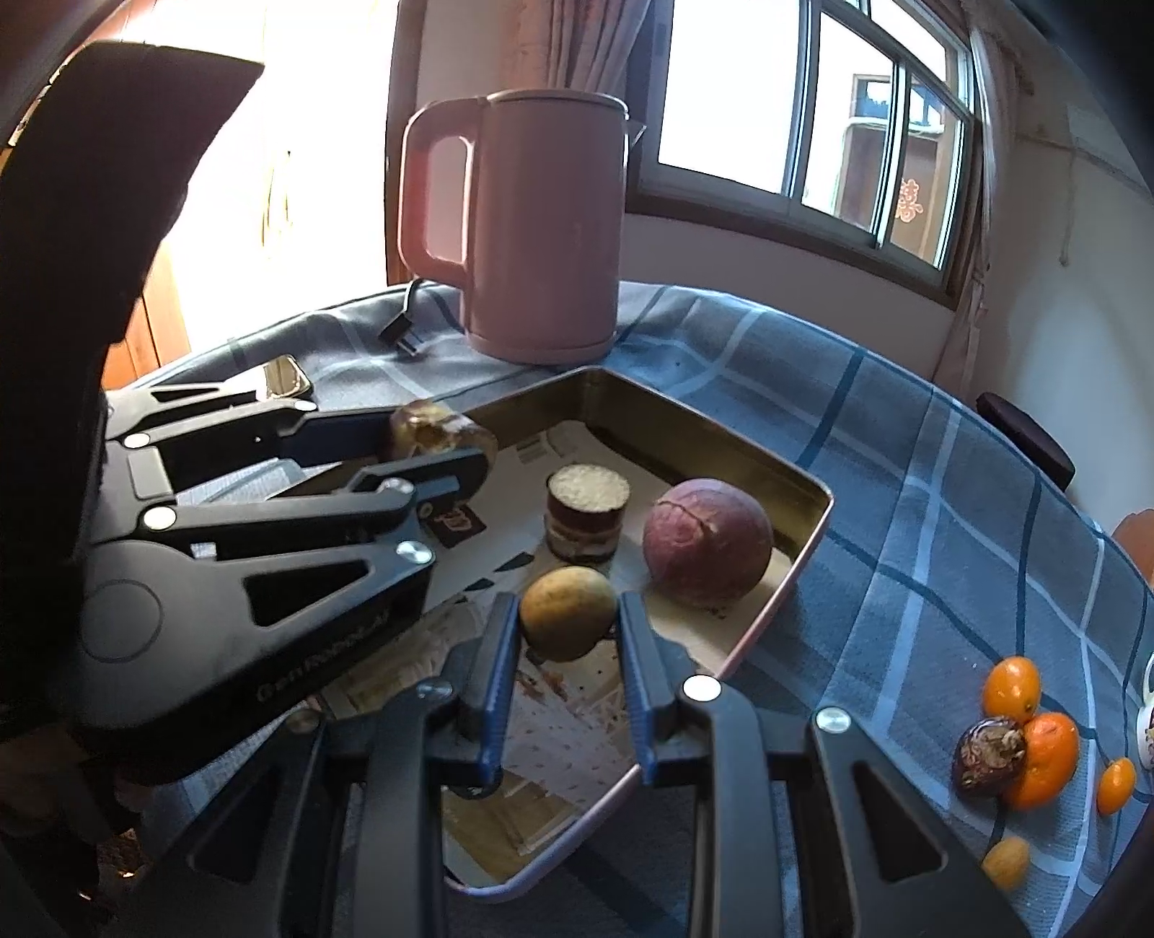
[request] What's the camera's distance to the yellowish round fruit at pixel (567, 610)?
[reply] About 105mm from the camera.
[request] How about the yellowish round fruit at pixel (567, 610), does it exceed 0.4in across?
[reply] Yes
